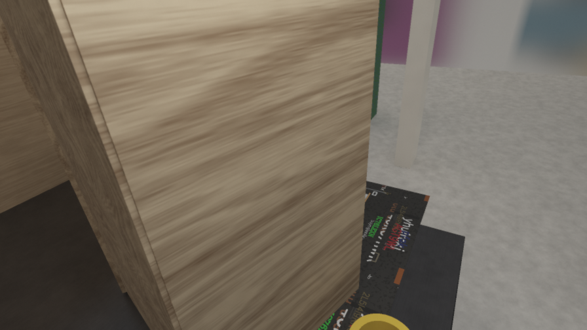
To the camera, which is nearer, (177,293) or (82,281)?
(177,293)

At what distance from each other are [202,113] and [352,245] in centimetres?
36.5

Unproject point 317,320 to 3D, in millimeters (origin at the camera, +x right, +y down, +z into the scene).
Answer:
(39, 256, 532)

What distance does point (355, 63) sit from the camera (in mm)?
376

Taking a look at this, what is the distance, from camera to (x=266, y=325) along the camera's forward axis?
43.0 centimetres

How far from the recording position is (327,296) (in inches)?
20.79

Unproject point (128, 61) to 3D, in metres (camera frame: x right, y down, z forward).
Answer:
(-0.107, -0.067, 0.209)

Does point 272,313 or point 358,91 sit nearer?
point 358,91

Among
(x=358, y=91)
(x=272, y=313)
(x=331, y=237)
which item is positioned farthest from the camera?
(x=331, y=237)

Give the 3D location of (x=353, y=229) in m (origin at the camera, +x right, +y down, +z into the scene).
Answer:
(0.096, 0.103, 0.515)

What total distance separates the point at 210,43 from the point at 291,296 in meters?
0.348

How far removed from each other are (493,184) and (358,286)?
1.748 metres

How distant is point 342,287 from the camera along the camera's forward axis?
557 mm

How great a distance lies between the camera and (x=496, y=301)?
4.189ft

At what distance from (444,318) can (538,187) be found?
1819 millimetres

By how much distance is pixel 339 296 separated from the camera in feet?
1.848

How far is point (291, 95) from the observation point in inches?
12.68

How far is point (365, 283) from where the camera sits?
0.619m

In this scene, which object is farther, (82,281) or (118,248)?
(82,281)

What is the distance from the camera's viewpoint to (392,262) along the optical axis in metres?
0.661

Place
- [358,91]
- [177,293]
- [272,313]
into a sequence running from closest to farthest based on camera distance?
[177,293], [358,91], [272,313]

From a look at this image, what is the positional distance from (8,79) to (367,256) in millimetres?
1006

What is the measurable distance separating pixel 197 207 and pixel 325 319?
0.380 m
